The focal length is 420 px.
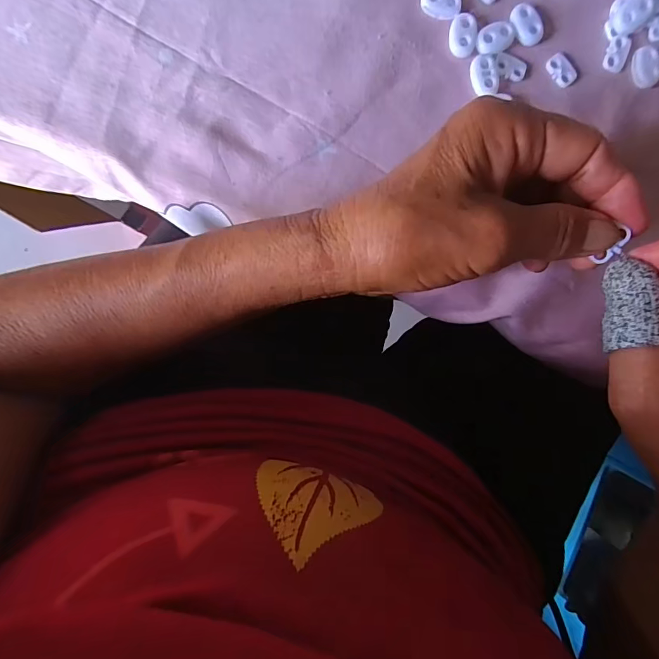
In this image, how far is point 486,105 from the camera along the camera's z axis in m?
0.161

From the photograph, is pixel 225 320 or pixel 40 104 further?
pixel 40 104

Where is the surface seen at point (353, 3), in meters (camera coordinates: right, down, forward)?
(0.015, -0.180, 0.246)

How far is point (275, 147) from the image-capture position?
24.8cm

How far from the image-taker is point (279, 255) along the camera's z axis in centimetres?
17.2

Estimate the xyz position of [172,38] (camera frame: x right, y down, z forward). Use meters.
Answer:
(-0.084, -0.159, 0.251)

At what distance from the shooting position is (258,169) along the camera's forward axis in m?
0.249

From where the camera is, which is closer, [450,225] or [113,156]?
[450,225]

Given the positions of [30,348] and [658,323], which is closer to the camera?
[658,323]

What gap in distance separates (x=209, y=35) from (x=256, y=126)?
54 mm

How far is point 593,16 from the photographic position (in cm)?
24.2

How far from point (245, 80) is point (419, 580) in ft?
0.864

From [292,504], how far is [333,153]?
19.2 cm

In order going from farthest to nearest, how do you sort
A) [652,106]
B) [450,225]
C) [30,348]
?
[652,106], [30,348], [450,225]

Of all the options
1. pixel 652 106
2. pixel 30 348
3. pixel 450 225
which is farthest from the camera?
pixel 652 106

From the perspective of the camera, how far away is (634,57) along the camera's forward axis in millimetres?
239

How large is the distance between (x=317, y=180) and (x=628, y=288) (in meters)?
0.168

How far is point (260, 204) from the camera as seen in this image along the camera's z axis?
0.819 ft

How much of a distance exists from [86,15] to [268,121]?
0.110 metres

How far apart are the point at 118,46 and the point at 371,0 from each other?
14.1cm

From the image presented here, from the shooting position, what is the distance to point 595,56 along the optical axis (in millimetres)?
242

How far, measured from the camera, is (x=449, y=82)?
0.799 ft

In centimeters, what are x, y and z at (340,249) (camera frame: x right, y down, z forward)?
(0.5, -3.1, 16.7)
